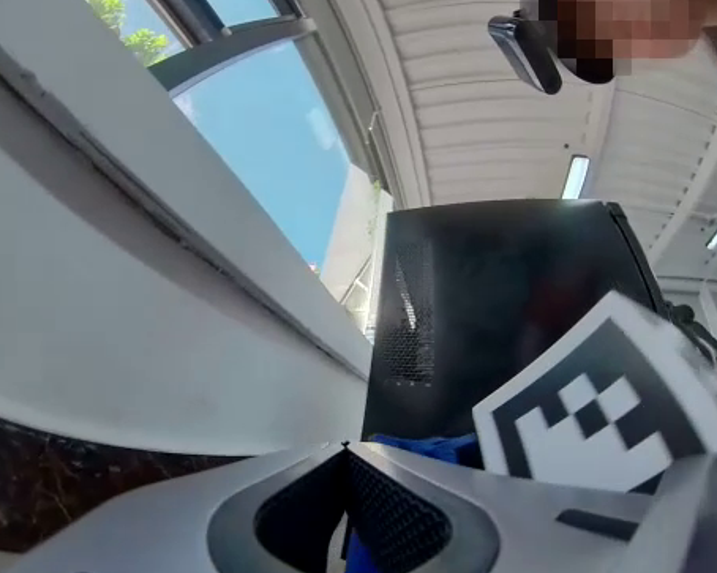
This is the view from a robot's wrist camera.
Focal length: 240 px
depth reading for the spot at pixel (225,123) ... 68.2 cm
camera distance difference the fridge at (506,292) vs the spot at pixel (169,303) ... 6.3 cm
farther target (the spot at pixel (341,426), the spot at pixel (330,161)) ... The spot at pixel (330,161)
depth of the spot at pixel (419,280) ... 29.9 cm
